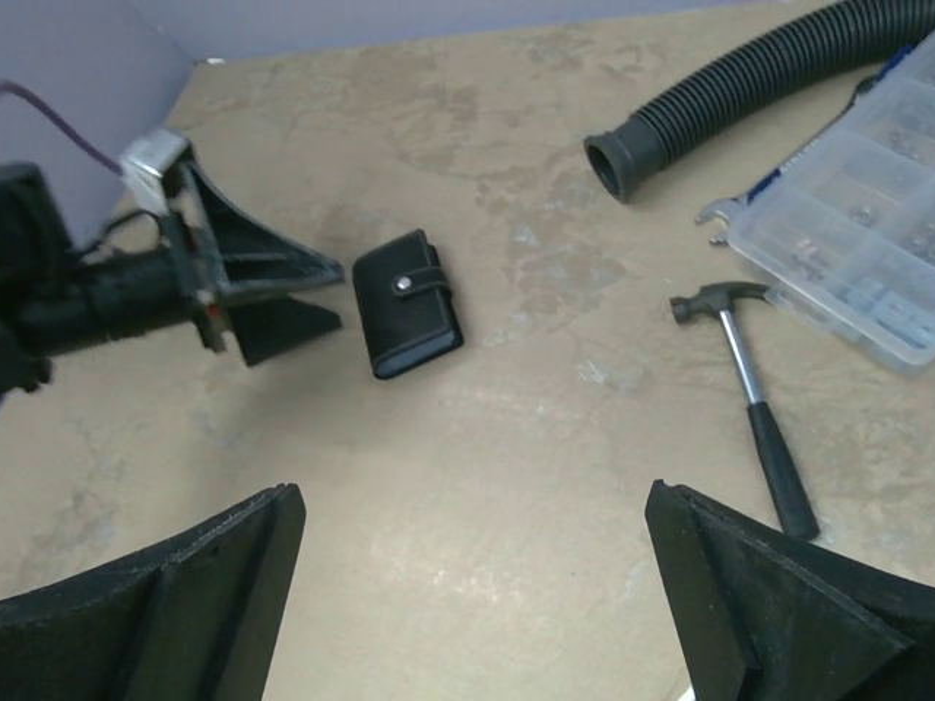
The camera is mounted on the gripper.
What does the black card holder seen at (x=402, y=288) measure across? 7.6 centimetres
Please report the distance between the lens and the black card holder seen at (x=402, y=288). 48.0 centimetres
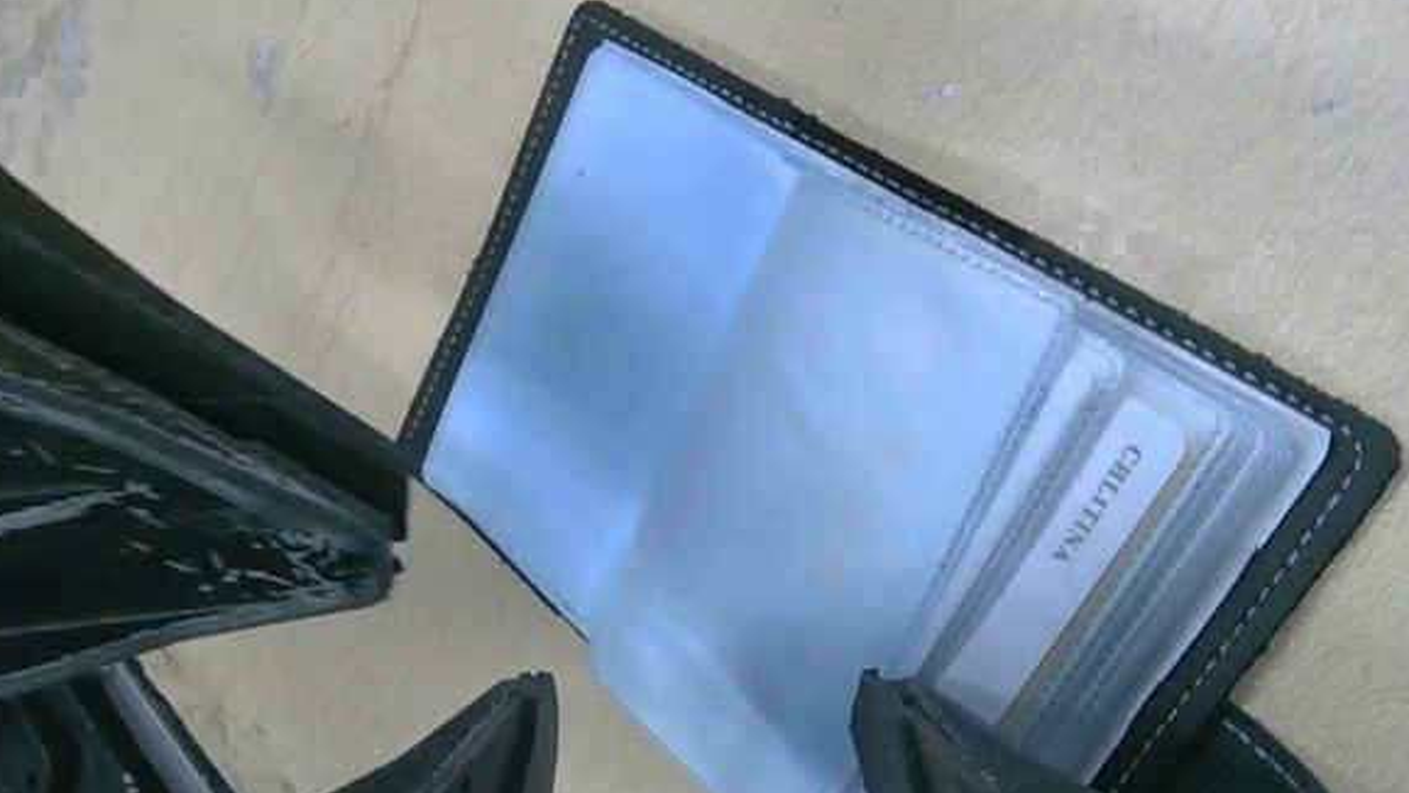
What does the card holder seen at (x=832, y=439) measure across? 10.1 centimetres
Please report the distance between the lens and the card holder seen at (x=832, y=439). 16.2 centimetres
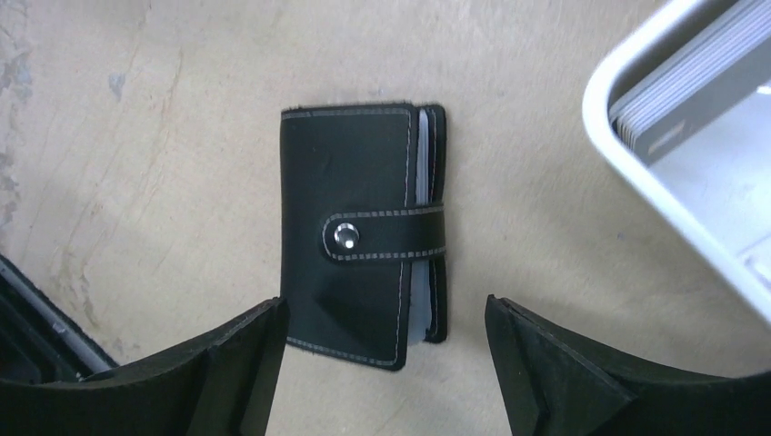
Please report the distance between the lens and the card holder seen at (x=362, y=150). 15.5 centimetres
